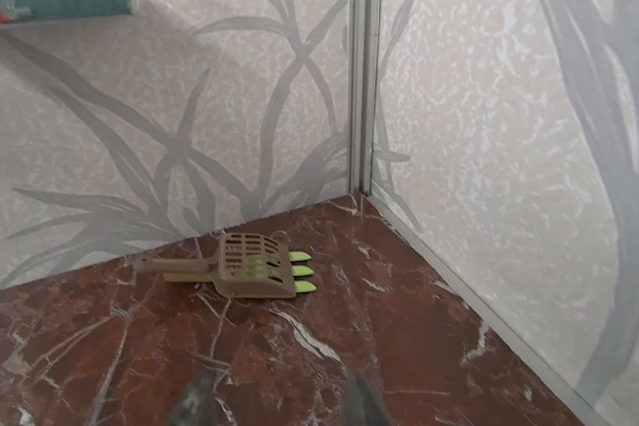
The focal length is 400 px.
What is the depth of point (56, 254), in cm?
58.8
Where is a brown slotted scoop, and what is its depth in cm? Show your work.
Location: (247, 268)
Edges: (135, 265), (291, 265)
Span in pixels = 291 - 135 = 156 px
True span ≈ 19.3 cm
Distance = focal length * true span / span in pixels = 400 * 19.3 / 156 = 49.5 cm
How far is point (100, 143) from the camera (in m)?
0.547
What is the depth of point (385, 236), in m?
0.565
